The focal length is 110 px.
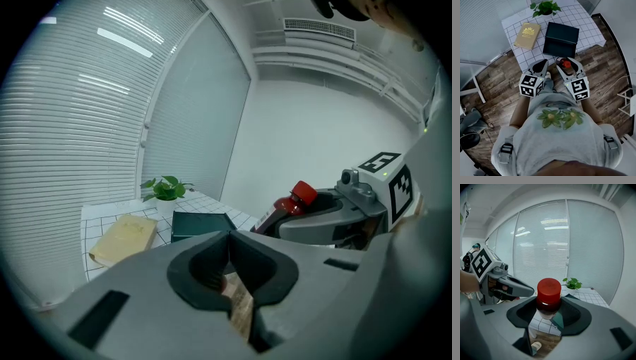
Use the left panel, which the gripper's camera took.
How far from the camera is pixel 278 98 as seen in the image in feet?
3.411

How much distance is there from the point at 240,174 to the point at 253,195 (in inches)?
12.47

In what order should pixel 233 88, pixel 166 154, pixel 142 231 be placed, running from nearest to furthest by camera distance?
1. pixel 142 231
2. pixel 166 154
3. pixel 233 88

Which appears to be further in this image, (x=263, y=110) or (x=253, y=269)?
(x=263, y=110)

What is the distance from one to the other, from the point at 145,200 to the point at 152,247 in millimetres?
187

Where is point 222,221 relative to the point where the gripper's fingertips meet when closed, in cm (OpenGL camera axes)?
(-2.4, -13.3, -34.2)

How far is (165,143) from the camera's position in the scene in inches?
24.25

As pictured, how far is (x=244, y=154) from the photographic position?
128.7 centimetres

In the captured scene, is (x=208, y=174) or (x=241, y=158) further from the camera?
(x=241, y=158)

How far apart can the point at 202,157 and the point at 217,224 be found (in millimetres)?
687

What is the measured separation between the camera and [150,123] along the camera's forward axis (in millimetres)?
488

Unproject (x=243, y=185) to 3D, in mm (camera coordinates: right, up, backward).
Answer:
(206, -67, -1299)

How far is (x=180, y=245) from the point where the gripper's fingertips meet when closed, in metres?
0.060

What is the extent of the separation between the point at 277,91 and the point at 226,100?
700mm

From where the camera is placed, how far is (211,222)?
0.424m

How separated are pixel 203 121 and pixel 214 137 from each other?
0.206m

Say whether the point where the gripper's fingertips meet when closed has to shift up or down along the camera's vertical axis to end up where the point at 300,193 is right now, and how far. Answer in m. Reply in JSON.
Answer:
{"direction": "up", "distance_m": 0.036}

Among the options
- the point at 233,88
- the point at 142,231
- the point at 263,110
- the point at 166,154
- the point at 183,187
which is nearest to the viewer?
the point at 142,231

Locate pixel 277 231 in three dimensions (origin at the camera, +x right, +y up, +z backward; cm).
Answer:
(5.8, -5.9, -10.8)

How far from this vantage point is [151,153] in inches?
21.96

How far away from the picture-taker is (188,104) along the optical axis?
0.648 meters

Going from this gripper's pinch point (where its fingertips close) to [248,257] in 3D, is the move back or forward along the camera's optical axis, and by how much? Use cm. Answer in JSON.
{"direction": "back", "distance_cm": 3.8}

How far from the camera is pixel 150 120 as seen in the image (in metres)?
0.459

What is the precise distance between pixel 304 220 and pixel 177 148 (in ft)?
2.612

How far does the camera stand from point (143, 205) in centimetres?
48.7

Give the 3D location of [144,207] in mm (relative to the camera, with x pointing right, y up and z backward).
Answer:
(-434, -145, -474)

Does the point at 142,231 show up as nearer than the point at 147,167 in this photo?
Yes
